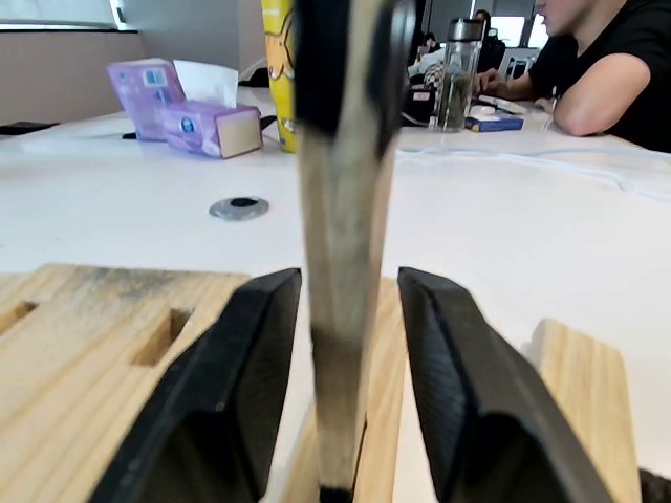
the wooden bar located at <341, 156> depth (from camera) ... 4.8 centimeters.
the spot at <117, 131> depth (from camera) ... 62.2 centimeters.
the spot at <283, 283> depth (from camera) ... 8.4 centimeters.
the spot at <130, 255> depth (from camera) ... 24.5 centimeters.
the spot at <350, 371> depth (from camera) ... 7.2 centimeters.
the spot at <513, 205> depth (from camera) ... 33.6 centimeters.
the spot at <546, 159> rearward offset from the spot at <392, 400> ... 34.7 centimeters.
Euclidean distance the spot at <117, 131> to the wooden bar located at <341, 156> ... 76.2 centimeters.
